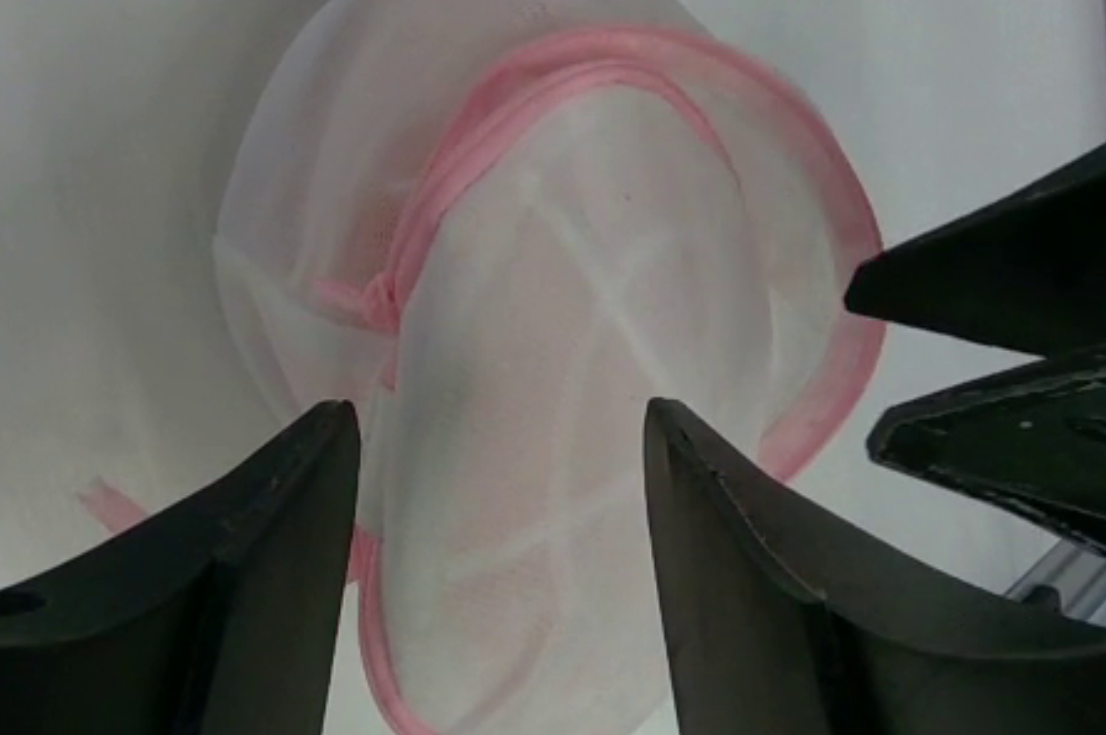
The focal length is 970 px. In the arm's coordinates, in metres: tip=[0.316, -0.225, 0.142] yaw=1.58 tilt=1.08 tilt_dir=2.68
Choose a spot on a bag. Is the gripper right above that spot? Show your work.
Bag: pixel (524, 208)
Where the gripper would land: (442, 420)
Error right in the picture ~ 0.015 m
Error up in the picture ~ 0.036 m
Picture right, in the arm's axes = (cos(yaw), sin(yaw)) = (cos(1.58), sin(1.58)) = (-0.009, 1.000)
Picture up, in the arm's axes = (-sin(yaw), cos(yaw)) = (-1.000, -0.009)
Move = error right * picture right + error up * picture up = 0.015 * (-0.009, 1.000) + 0.036 * (-1.000, -0.009) = (-0.036, 0.015) m
New position = tip + move = (0.316, -0.225) + (-0.036, 0.015) = (0.280, -0.210) m
Distance to move = sqrt((-0.036)**2 + 0.015**2) = 0.039 m
Lined up (within 0.02 m)? 0.039 >= 0.02, so no
